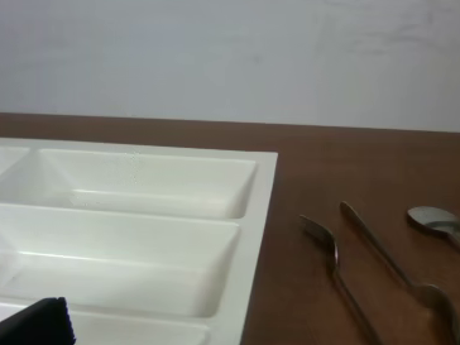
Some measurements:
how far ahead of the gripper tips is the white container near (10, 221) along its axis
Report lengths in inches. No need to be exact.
9 inches.

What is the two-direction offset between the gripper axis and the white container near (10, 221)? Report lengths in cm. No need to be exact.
Left 22 centimeters, down 12 centimeters.

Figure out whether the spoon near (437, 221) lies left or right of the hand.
Right.

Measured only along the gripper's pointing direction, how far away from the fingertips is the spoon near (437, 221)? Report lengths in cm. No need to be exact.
27 centimeters.

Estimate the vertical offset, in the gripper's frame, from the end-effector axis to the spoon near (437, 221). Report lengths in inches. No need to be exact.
Down 6 inches.

